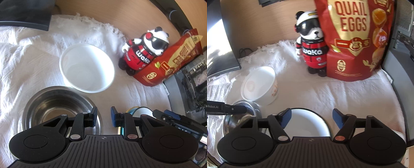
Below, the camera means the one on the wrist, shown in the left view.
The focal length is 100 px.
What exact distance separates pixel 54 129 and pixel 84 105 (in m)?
0.155

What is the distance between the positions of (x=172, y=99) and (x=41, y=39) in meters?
0.660

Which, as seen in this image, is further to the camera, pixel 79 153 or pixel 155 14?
pixel 155 14

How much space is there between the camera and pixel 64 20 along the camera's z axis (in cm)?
24.5

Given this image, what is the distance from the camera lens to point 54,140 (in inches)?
2.02

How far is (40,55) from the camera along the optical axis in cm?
23.2

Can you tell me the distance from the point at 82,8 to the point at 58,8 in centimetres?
9.8

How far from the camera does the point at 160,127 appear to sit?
6.4 centimetres

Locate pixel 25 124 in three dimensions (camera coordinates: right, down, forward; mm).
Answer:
(-150, 76, 126)

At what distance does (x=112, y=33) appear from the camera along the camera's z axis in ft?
1.134

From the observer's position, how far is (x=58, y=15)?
9.69 inches

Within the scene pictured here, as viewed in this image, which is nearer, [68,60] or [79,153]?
[79,153]

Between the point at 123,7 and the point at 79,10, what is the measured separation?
6.59 inches

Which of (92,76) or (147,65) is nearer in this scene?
(92,76)

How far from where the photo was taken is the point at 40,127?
0.061m

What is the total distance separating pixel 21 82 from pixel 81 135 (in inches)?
9.02

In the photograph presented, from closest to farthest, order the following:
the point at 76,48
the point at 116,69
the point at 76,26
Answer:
the point at 76,48 → the point at 76,26 → the point at 116,69

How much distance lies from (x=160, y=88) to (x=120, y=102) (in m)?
0.340

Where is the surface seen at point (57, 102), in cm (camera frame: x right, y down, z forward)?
(-11.0, 4.0, 20.7)

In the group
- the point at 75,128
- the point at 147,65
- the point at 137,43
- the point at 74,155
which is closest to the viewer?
the point at 74,155

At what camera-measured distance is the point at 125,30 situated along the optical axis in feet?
1.170

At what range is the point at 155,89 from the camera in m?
0.491

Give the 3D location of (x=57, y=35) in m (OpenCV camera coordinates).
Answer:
(-0.157, -0.166, 0.268)
